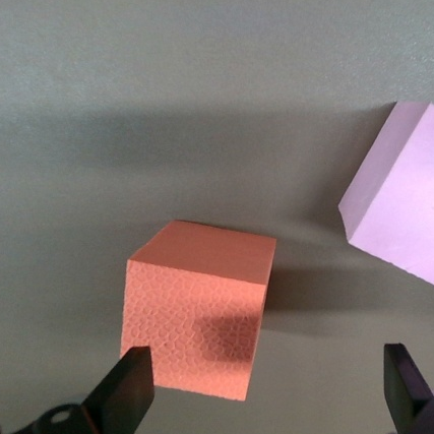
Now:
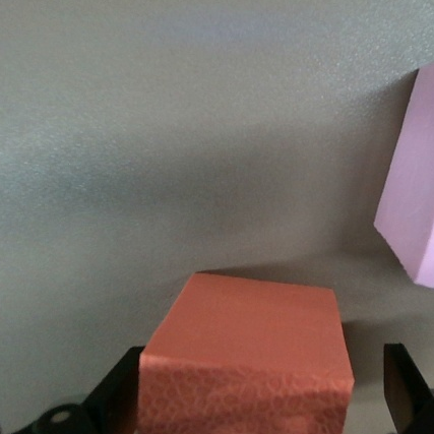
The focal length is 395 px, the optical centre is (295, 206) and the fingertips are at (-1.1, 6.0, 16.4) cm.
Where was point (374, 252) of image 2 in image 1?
[335, 225]
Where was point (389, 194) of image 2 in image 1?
[353, 185]
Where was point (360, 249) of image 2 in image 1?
[325, 221]
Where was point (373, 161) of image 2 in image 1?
[349, 159]
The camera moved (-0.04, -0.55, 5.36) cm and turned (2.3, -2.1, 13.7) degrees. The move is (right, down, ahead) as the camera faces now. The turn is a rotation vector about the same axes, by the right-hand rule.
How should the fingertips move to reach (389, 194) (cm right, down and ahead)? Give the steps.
In image 1: (353, 185)
Lens distortion: small
Without the rotation = (353, 185) rotated by (-2.3, 2.1, -13.7) degrees = (363, 186)
Disparity in x = 363 - 389 = -26 px
Pixels from centre = 363 - 295 = 68 px
Depth = (focal length · move right - pixels from centre · move ahead) / disparity = (395 · (-0.04) - 68 · 5.36) / (-26) = (-15.8 - 364.48) / (-26) = -380.28 / (-26) = 14.6 cm
Right of the camera = (x - centre x) · depth / focal length = (389 - 295) · 14.6 / 395 = 3.5 cm
Down from the camera = (y - centre y) · depth / focal length = (194 - 206) · 14.6 / 395 = -0.4 cm
Offset = (right, down, depth) - fingertips = (3.5, -0.4, 14.6) - (-1.1, 6.0, 16.4) = (4.6, -6.4, -1.8) cm
Would the fingertips close on that exact spot? no
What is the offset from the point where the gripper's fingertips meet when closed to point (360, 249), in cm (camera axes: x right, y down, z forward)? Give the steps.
In image 1: (325, 221)
Lens distortion: small
Without the rotation = (325, 221) rotated by (-2.3, 2.1, -13.7) degrees = (344, 228)
Disparity in y = 228 - 249 = -21 px
Pixels from centre = 228 - 206 = 22 px
Depth = (focal length · move down - pixels from centre · move ahead) / disparity = (395 · (-0.55) - 22 · 5.36) / (-21) = (-217.25 - 117.92) / (-21) = -335.17 / (-21) = 16.0 cm
Right of the camera = (x - centre x) · depth / focal length = (360 - 295) · 16.0 / 395 = 2.6 cm
Down from the camera = (y - centre y) · depth / focal length = (249 - 206) · 16.0 / 395 = 1.7 cm
Offset = (right, down, depth) - fingertips = (2.6, 1.7, 16.0) - (-1.1, 6.0, 16.4) = (3.7, -4.3, -0.4) cm
Would the fingertips close on that exact spot? no
